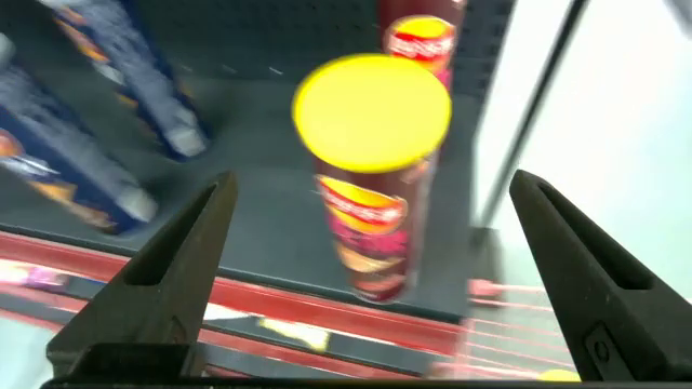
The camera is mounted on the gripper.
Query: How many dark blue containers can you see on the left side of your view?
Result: Two
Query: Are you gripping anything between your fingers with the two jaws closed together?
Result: No, the jaws are open.
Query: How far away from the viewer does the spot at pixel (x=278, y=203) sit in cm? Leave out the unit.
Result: 38.9
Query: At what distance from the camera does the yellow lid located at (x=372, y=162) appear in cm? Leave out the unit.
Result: 13.3
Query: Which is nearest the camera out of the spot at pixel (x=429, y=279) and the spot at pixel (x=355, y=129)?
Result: spot at pixel (x=355, y=129)
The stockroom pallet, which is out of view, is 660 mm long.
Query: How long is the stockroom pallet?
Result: The stockroom pallet is 660 mm long.
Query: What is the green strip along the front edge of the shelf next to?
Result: The strip is red, not green; it's next to the dark shelf surface.
